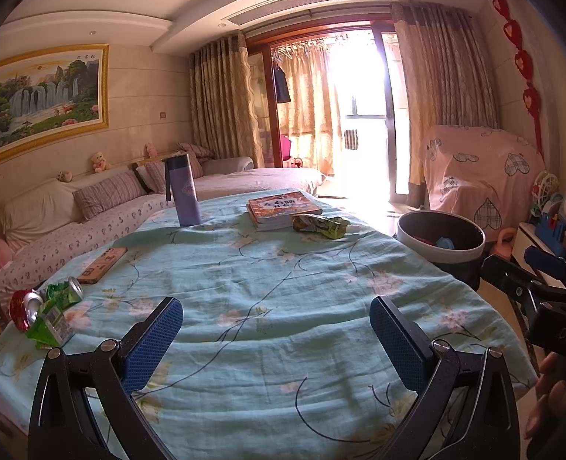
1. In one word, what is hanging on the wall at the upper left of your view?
Painting
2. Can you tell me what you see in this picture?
I see a table with a light blue flowered cloth and a few items on it, in a room with a sofa along the left wall and a bright, curtained doorway at the back.
3. dist the crumpled green wrapper located at column 319, row 227 to the light blue flowered cloth located at column 276, row 285? Answer in a sentence.
A straight line from the crumpled green wrapper located at column 319, row 227 to the light blue flowered cloth located at column 276, row 285 would be 0.193 m long.
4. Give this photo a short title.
Cloth-covered table in a living room
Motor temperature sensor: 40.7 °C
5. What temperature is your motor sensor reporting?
My motor temperature sensor reads 40.7 °C.
